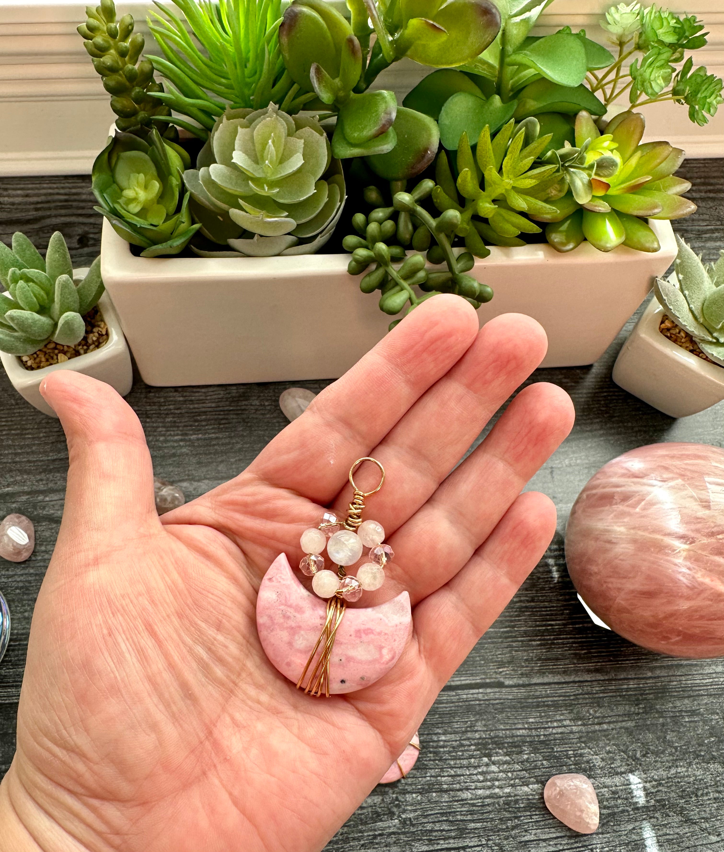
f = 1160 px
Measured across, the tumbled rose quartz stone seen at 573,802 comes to two centimetres.
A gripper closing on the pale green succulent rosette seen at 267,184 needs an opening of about five centimetres.
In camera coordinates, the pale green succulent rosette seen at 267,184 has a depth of forty centimetres.
